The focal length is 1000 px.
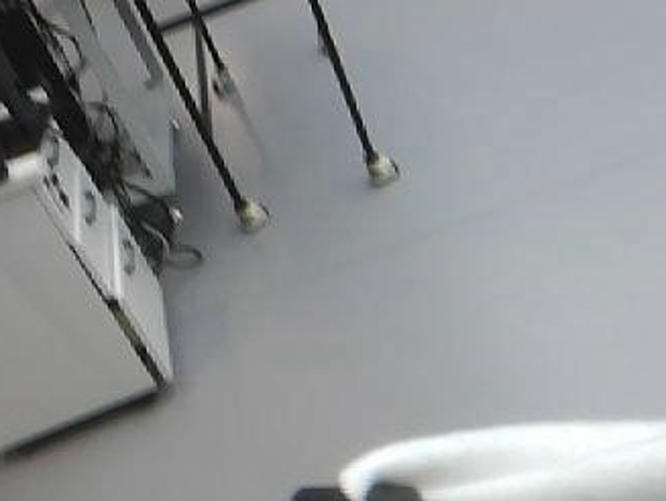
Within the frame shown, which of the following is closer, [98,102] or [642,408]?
[642,408]

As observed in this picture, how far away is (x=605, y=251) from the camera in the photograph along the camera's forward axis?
1.86 metres

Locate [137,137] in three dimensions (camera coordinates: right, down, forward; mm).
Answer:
(-500, -289, 2608)

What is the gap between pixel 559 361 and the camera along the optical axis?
5.484 ft

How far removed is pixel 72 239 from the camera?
1786mm

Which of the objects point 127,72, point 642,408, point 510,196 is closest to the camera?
point 642,408

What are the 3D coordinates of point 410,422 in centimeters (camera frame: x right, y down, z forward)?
(13.0, 28.9, 167.4)

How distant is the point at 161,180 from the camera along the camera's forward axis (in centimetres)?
260.0

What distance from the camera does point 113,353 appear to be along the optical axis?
1907 mm

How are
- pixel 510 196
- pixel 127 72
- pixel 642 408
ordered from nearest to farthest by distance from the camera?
pixel 642 408, pixel 510 196, pixel 127 72

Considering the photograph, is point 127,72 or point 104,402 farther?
point 127,72

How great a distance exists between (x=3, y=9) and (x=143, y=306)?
762 mm

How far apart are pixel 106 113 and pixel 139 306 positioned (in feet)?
2.54

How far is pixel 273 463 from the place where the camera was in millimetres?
1715

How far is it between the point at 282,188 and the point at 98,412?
772 millimetres

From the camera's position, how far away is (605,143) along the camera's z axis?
7.055 ft

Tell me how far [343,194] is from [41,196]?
822mm

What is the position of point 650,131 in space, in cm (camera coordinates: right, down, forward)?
(67.1, -25.1, 213.2)

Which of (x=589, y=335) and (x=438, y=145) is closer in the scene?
(x=589, y=335)

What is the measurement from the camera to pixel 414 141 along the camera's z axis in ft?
8.01

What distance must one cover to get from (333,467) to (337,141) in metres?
1.13

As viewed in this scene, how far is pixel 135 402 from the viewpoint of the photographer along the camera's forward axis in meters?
1.99

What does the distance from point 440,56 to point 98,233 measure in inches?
47.03
